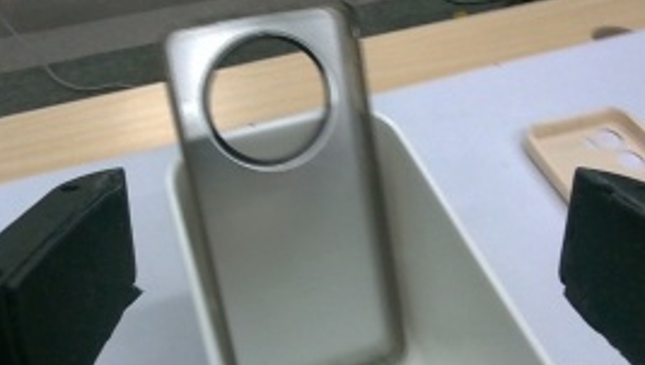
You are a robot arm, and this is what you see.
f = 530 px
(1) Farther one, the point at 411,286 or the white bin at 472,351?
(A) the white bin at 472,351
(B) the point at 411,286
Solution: B
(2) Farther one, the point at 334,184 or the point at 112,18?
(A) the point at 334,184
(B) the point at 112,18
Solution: B
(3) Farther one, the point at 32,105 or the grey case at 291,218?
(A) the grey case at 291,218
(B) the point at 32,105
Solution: B
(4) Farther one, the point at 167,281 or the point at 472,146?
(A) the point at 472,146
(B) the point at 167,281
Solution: A
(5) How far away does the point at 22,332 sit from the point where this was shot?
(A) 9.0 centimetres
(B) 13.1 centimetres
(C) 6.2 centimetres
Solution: C
